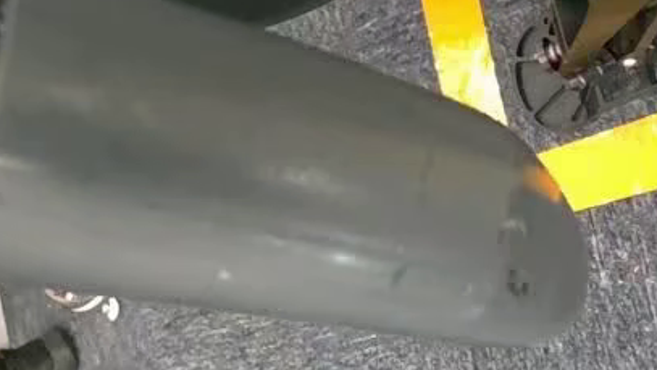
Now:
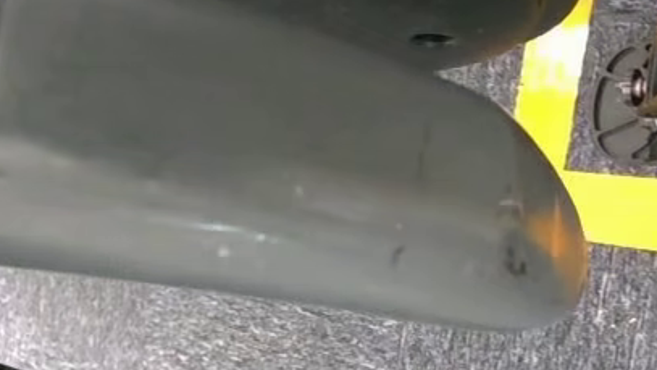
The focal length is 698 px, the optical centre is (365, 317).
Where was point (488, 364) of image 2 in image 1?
[516, 367]
